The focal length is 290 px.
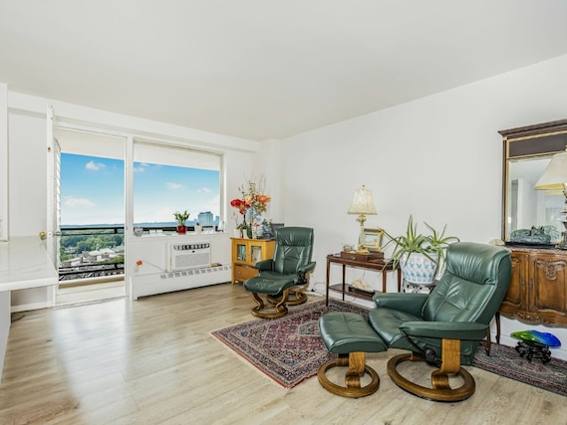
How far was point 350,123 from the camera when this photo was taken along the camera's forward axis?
4.27 m

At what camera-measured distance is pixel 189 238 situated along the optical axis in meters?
4.98

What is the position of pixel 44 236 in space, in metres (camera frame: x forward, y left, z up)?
(3.09, 2.50, -0.25)

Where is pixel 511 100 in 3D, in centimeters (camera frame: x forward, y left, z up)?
(280, -219, 108)

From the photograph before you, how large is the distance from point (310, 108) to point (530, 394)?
348 cm

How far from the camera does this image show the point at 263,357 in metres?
2.52

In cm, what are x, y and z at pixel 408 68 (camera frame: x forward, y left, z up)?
(275, -117, 136)

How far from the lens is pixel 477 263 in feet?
7.09

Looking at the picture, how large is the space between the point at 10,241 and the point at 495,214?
194 inches

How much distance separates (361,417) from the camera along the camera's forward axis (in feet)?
5.91

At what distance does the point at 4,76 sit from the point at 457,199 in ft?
15.9

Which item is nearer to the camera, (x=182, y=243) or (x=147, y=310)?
(x=147, y=310)

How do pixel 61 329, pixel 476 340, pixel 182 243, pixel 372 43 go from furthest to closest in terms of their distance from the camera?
1. pixel 182 243
2. pixel 61 329
3. pixel 372 43
4. pixel 476 340

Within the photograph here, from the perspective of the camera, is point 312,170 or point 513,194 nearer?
point 513,194

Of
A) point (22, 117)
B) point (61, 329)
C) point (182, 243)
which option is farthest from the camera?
point (182, 243)

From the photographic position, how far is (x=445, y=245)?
10.5 ft

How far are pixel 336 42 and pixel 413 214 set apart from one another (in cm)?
214

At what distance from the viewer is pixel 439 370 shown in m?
2.01

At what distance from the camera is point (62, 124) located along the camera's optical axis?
3915 millimetres

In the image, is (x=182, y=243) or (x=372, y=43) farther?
(x=182, y=243)

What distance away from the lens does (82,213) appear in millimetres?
5211

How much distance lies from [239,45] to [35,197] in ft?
10.9

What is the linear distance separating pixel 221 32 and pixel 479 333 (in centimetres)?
279
